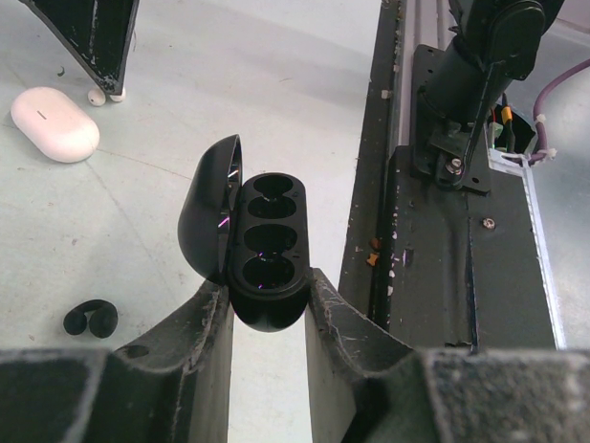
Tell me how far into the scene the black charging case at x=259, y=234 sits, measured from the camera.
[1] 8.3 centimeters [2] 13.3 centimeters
[2]
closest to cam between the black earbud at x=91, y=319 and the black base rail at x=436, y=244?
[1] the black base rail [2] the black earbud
[2]
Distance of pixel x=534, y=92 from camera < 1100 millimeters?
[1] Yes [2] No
[1]
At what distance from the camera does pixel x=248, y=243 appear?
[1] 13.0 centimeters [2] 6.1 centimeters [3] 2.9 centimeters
[1]
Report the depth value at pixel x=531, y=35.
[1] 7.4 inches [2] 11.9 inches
[2]
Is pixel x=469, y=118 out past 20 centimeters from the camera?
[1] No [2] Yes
[2]
